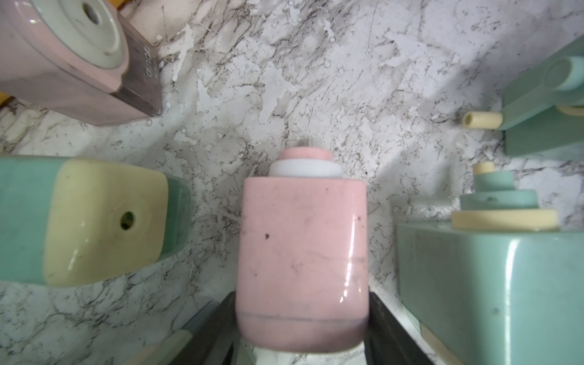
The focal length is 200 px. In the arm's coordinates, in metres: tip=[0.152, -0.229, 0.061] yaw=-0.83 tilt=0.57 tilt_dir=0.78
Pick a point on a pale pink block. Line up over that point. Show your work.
Pale pink block: at (303, 288)
Spot straight below the gripper: (298, 301)
Error right in the image ~ 0.002 m
Error up in the image ~ 0.013 m
Image right, in the arm's axes = (cos(yaw), sin(yaw)) = (cos(-0.83), sin(-0.83)) = (0.675, -0.738)
Image up, in the arm's axes = (-sin(yaw), cos(yaw)) = (0.738, 0.675)
Move = error right * image right + error up * image up = 0.002 * (0.675, -0.738) + 0.013 * (0.738, 0.675) = (0.011, 0.007) m
Goal = tip + move = (0.152, -0.229) + (0.011, 0.007) = (0.163, -0.222) m
Length of the move = sqrt(0.011**2 + 0.007**2) = 0.013 m
Lined up to begin with (within 0.02 m)? 0.013 < 0.02, so yes
